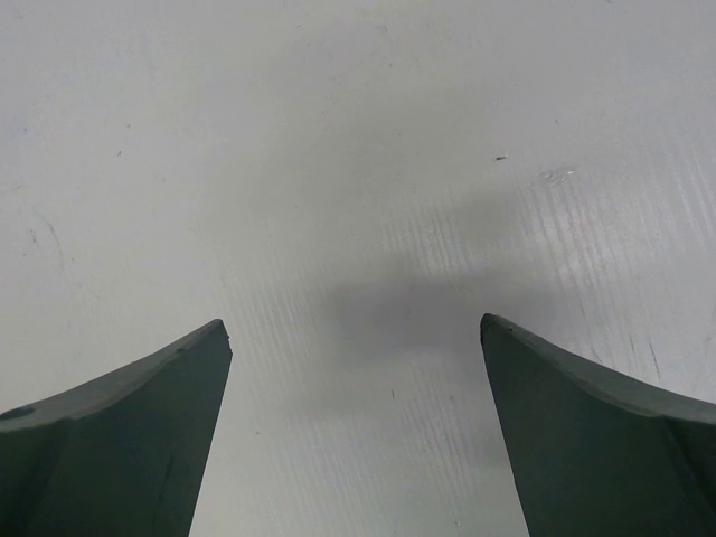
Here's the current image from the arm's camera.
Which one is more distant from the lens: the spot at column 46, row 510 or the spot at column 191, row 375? The spot at column 191, row 375.
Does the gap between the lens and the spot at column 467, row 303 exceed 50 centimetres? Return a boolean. False
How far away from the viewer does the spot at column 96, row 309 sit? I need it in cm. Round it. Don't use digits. Twenty-seven centimetres.
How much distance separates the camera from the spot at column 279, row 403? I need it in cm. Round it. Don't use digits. Twenty-three centimetres.
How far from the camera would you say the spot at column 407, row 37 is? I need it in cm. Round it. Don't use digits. Twenty-one centimetres.
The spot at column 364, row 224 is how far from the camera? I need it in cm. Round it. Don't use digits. Twenty-one centimetres.
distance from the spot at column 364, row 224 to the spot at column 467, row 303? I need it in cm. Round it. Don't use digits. Six centimetres.
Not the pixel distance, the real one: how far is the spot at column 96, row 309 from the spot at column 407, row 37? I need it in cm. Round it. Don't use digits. Twenty-four centimetres.
